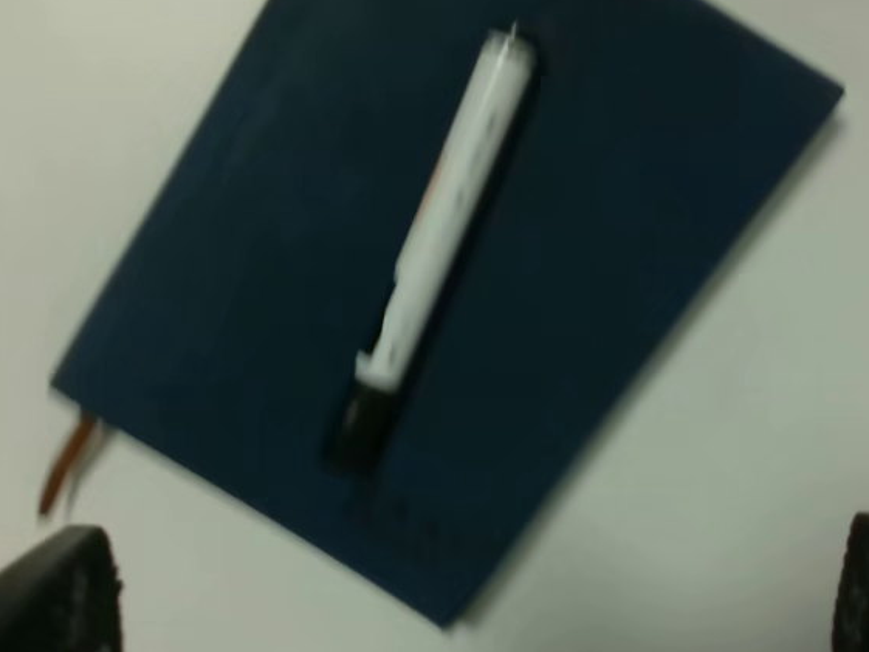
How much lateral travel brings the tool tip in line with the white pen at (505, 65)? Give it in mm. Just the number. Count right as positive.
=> 15
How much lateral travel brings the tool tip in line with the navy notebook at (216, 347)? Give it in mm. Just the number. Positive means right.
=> -73
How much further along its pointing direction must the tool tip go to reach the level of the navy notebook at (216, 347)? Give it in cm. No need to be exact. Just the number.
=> 17
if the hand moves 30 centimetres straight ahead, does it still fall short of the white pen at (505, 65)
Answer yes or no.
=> no
